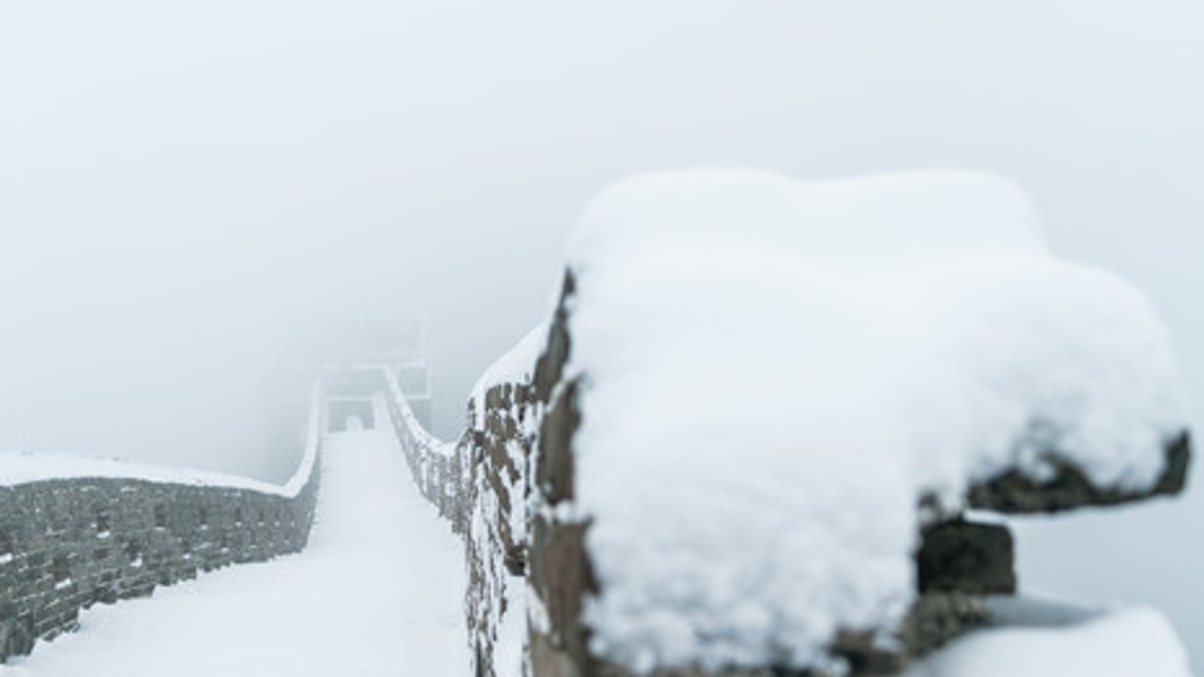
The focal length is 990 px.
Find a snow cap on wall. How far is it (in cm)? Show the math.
Position in the image: (828, 394)
Endpoints: (580, 487), (1132, 290)
Span in the image = √((1132 - 580)² + (487 - 290)²) = 586 px
Actual span ≈ 59.1 cm
Depth = focal length × actual span / span in the image = 990 × 59.1 / 586 = 99.8 cm
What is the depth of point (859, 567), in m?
0.922
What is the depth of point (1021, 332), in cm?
102.3
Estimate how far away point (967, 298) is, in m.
1.055
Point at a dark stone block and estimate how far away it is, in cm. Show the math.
Position in the image: (967, 559)
Endpoints: (915, 556), (1014, 562)
Span in the image = √((1014 - 915)² + (562 - 556)²) = 99 px
Actual span ≈ 11.2 cm
Depth = focal length × actual span / span in the image = 990 × 11.2 / 99 = 112.0 cm
